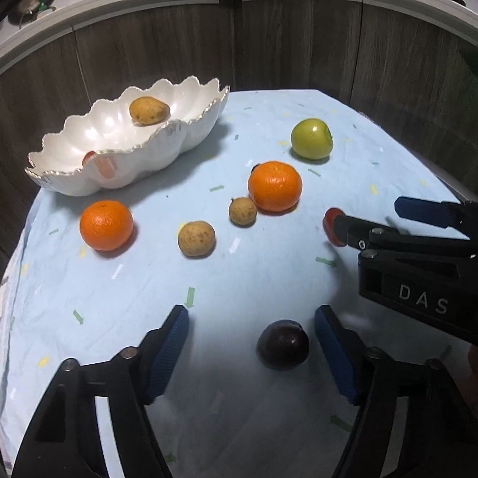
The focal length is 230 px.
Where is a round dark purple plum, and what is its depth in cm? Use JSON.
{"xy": [283, 344], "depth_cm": 10.5}
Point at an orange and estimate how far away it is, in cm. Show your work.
Pixel: (275, 186)
Opposite edges: (248, 186), (302, 186)
Apparent span = 302 − 248 = 54 px
Real span ≈ 4.3 cm
Depth = focal length × real span / apparent span = 230 × 4.3 / 54 = 18.3 cm
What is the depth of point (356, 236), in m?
0.118
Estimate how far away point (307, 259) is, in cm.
15.9
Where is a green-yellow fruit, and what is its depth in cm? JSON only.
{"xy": [312, 141], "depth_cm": 20.9}
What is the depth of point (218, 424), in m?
0.096
